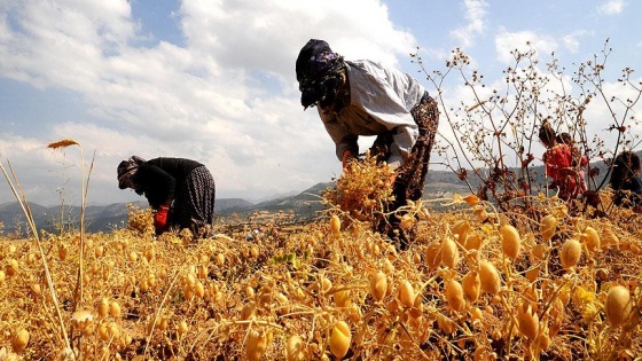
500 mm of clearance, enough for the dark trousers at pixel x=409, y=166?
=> Yes.
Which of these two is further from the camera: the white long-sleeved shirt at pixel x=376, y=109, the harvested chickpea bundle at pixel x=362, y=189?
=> The white long-sleeved shirt.
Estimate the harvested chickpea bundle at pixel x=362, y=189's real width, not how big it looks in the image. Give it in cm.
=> Roughly 31.7 cm.
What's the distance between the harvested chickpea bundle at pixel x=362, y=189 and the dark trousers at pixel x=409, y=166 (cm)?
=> Roughly 65.7 cm.
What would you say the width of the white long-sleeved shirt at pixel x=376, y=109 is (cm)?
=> Roughly 45.7 cm.
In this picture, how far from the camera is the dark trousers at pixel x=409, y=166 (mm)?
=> Roughly 3344 mm.
